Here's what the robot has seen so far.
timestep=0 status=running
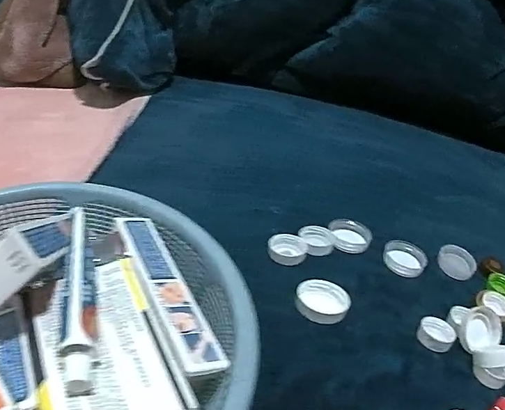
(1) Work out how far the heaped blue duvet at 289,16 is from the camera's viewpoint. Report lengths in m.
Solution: Roughly 0.710 metres.
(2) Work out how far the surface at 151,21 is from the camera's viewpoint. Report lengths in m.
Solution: It's about 0.688 metres away.
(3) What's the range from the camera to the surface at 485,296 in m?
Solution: Around 0.350 metres.
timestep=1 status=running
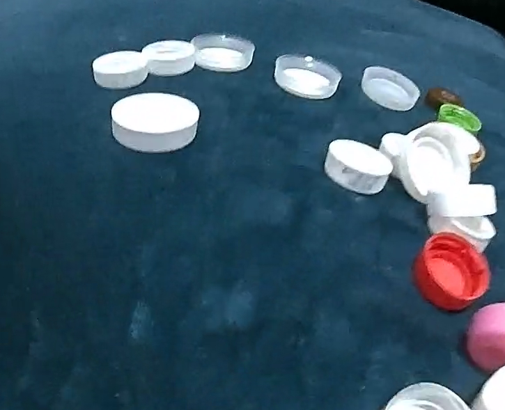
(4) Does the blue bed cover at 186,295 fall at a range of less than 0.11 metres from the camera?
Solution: No.
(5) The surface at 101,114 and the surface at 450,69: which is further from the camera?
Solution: It's the surface at 450,69.
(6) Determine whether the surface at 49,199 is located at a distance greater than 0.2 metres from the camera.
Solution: No.
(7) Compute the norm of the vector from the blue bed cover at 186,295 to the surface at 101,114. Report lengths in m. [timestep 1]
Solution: Somewhere around 0.121 metres.
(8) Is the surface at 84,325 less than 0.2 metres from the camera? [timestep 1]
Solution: Yes.
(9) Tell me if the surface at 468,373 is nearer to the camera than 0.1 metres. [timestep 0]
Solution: No.
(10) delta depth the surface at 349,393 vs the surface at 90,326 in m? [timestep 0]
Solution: Just about 0.089 metres.
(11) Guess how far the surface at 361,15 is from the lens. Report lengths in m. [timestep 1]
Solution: 0.425 metres, roughly.
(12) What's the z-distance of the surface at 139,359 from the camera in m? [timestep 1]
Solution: I'd say 0.118 metres.
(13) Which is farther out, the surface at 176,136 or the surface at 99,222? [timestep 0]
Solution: My answer is the surface at 176,136.
